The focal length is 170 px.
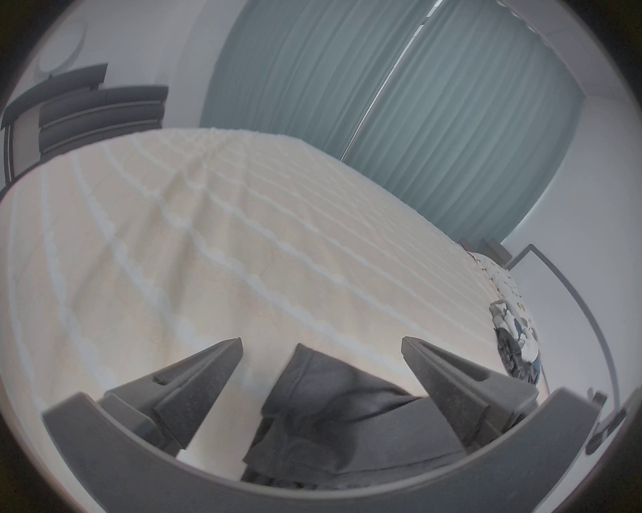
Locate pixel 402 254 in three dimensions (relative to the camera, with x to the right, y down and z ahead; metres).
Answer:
(0.199, -0.005, 0.398)

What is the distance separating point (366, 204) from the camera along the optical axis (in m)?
0.547

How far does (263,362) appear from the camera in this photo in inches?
4.88

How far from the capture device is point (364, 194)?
0.646 meters

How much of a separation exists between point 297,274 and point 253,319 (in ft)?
0.260

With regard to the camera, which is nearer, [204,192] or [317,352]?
[317,352]

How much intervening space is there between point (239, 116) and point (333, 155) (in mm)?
1012

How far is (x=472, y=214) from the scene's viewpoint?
1.215 meters

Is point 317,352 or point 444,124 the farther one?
point 444,124

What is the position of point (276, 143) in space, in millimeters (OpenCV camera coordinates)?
(-196, -505, 672)

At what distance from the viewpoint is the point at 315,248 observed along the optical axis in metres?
0.262

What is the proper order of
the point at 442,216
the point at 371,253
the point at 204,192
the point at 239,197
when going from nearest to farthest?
the point at 204,192
the point at 239,197
the point at 371,253
the point at 442,216

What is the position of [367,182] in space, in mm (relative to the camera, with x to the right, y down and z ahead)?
(268, -419, 907)

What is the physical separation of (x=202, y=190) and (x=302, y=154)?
0.604 m

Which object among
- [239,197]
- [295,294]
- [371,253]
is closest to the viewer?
[295,294]

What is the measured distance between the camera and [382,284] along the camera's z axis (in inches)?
10.89

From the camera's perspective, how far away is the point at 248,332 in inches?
5.35

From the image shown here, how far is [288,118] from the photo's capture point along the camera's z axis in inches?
47.68

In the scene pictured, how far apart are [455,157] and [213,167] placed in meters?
1.581

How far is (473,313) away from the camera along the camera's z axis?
0.388 metres

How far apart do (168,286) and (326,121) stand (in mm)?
1534

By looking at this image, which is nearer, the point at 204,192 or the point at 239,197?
the point at 204,192

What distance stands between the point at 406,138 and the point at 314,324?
4.858 feet
